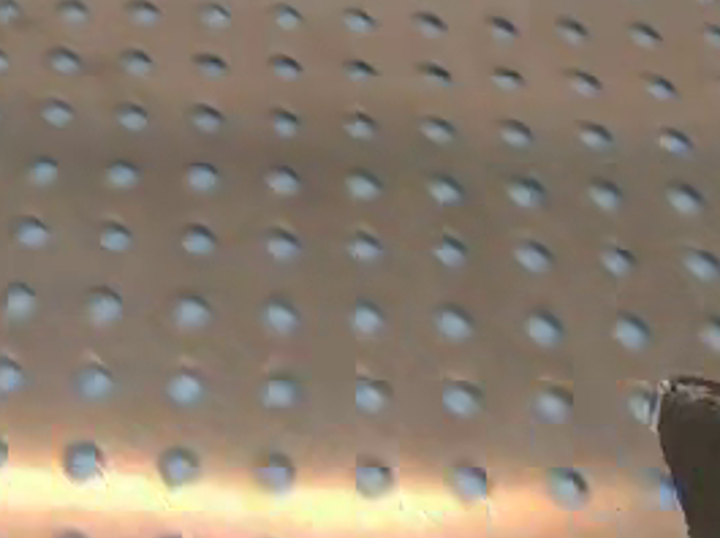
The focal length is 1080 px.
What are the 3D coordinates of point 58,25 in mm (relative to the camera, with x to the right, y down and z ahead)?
(-73, -59, 254)

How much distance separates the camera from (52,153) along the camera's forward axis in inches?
9.09

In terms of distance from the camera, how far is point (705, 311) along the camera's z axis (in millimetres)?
233

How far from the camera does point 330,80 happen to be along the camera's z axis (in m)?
0.26

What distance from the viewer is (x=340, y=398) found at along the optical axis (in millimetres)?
208

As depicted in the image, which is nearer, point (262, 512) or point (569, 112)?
point (262, 512)

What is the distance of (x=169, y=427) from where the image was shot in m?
0.20

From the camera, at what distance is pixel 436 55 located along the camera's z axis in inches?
10.40

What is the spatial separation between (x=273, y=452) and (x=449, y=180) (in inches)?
3.03

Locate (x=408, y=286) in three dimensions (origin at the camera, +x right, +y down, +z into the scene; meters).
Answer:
(0.009, 0.004, 0.224)

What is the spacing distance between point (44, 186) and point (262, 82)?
0.189ft

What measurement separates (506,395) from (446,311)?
0.069 feet

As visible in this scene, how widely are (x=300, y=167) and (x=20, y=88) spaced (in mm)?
68

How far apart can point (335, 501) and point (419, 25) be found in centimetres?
12.9

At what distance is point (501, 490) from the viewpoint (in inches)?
7.96

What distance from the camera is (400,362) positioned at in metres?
0.21

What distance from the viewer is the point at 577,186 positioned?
0.25 m

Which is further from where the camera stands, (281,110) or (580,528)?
(281,110)

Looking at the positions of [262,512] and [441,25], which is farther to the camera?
[441,25]

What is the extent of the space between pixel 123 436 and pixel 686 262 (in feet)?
0.40

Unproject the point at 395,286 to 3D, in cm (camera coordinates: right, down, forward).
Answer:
(0.7, 0.4, 22.4)
